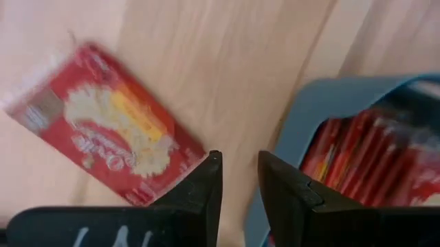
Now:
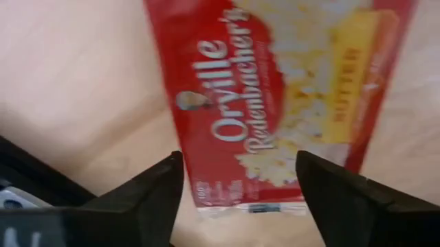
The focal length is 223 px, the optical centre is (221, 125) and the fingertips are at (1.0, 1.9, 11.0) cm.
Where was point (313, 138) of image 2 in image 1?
[149, 142]
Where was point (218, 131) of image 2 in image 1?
[111, 166]
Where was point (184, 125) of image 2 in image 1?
[97, 173]
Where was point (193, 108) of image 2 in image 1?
[93, 164]
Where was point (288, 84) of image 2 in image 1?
[116, 129]
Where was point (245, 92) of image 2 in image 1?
[102, 143]
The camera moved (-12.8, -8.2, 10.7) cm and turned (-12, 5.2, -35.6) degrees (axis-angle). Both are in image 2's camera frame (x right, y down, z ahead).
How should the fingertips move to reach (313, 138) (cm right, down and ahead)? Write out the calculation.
In image 1: (149, 142)
Lens distortion: small
Without the rotation = (149, 142) rotated by (12, -5.2, 35.6) degrees = (143, 43)
Disparity in x = 143 − 313 = -170 px
Pixels from centre = 143 − 221 = -78 px
Depth = (focal length × move right − pixels from centre × move ahead) / disparity = (223 × (-12.8) − (-78) × 10.7) / (-170) = (-2854.4 − (-834.6)) / (-170) = -2019.8 / (-170) = 11.9 cm
Right of the camera = (x − centre x) × depth / focal length = (313 − 221) × 11.9 / 223 = 4.9 cm
Down from the camera = (y − centre y) × depth / focal length = (138 − 125) × 11.9 / 223 = 0.7 cm
Offset = (right, down, depth) − fingertips = (4.9, 0.7, 11.9) − (1.0, 1.9, 11.0) = (3.9, -1.2, 0.9) cm
Between the fingers? maybe
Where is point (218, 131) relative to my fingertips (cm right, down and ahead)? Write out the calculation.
In image 1: (111, 166)
Lens distortion: small
Without the rotation = (111, 166) rotated by (12, -5.2, 35.6) degrees = (95, 40)
Disparity in x = 95 − 218 = -123 px
Pixels from centre = 95 − 221 = -126 px
Depth = (focal length × move right − pixels from centre × move ahead) / disparity = (223 × (-12.8) − (-126) × 10.7) / (-123) = (-2854.4 − (-1348.2)) / (-123) = -1506.2 / (-123) = 12.2 cm
Right of the camera = (x − centre x) × depth / focal length = (218 − 221) × 12.2 / 223 = -0.2 cm
Down from the camera = (y − centre y) × depth / focal length = (131 − 125) × 12.2 / 223 = 0.3 cm
Offset = (right, down, depth) − fingertips = (-0.2, 0.3, 12.2) − (1.0, 1.9, 11.0) = (-1.2, -1.6, 1.2) cm
Between the fingers? no
